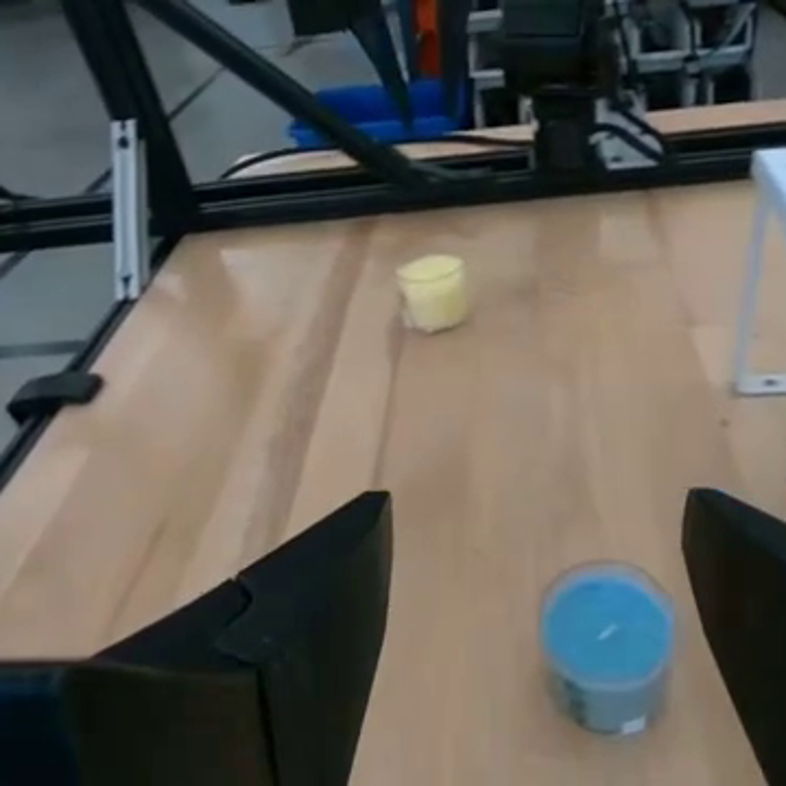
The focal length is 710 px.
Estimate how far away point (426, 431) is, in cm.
41.4
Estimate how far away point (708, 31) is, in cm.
213.3
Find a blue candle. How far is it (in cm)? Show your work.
Pixel: (608, 610)
Opposite edges: (599, 730), (611, 564)
Span in the image = sqrt((611 - 599)**2 + (730 - 564)**2) = 166 px
Actual span ~ 6.1 cm
Depth = focal length * actual span / span in the image = 710 * 6.1 / 166 = 26.1 cm
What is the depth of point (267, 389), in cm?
46.6
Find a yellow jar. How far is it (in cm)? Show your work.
Pixel: (429, 276)
Opposite edges: (427, 256), (440, 331)
Span in the image = sqrt((440 - 427)**2 + (331 - 256)**2) = 76 px
Actual span ~ 5.3 cm
Depth = focal length * actual span / span in the image = 710 * 5.3 / 76 = 49.5 cm
